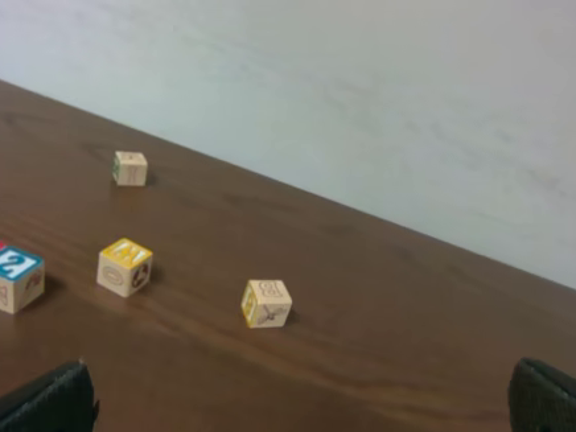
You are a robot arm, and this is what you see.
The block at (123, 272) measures 0.043 metres across.
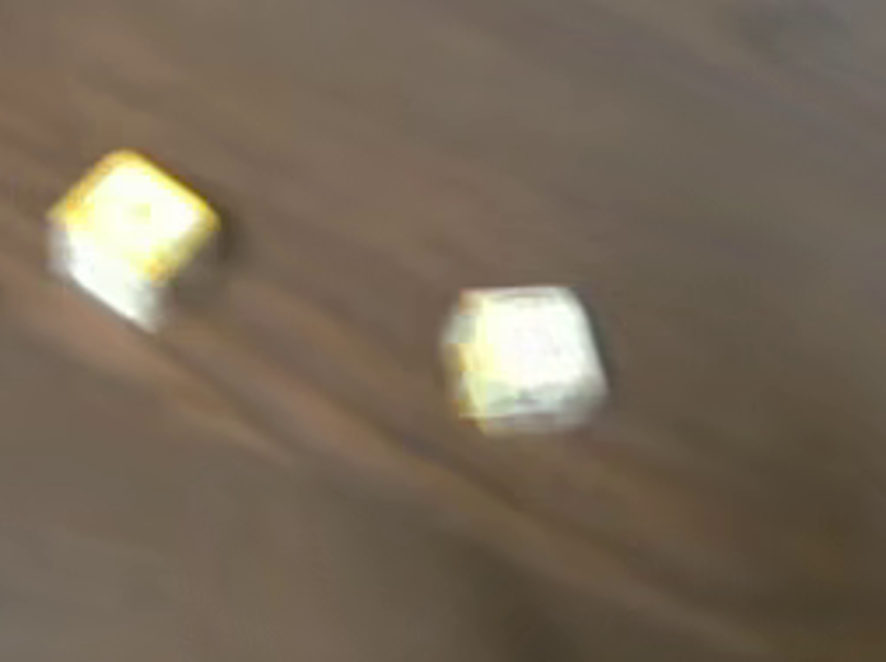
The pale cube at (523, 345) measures 0.045 metres across.
